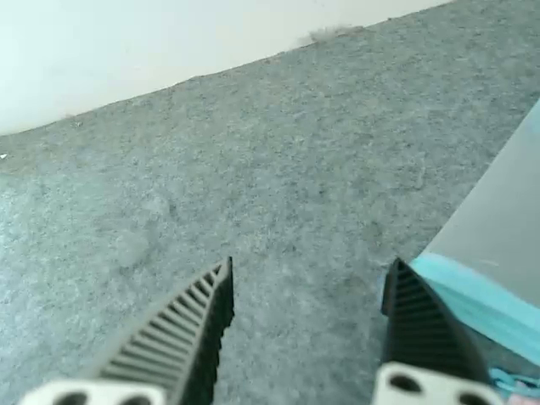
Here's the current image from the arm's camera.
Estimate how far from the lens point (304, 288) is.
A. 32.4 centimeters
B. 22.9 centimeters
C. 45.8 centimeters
B

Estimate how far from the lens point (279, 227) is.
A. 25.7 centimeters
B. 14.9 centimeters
A

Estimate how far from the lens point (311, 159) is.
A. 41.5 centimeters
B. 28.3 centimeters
B

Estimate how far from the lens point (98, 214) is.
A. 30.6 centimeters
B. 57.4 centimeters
A

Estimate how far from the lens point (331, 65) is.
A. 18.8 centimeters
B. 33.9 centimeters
B

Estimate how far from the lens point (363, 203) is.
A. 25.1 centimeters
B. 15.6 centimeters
A

